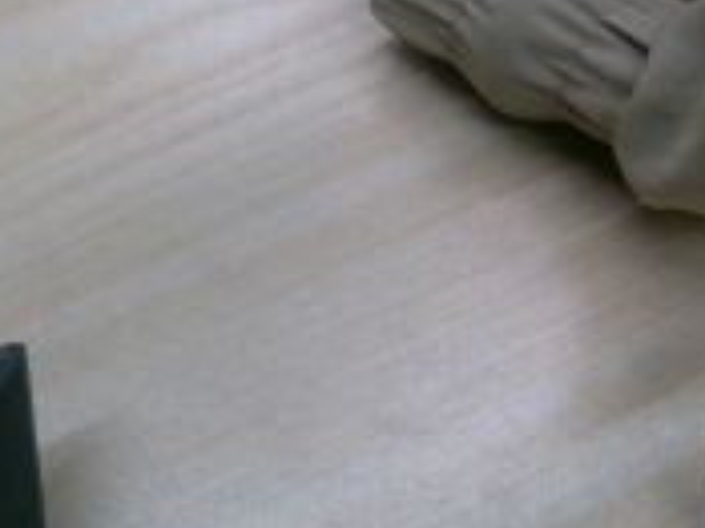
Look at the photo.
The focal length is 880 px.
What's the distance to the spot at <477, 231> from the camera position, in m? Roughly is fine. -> 0.13 meters
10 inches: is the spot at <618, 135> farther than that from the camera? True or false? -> false
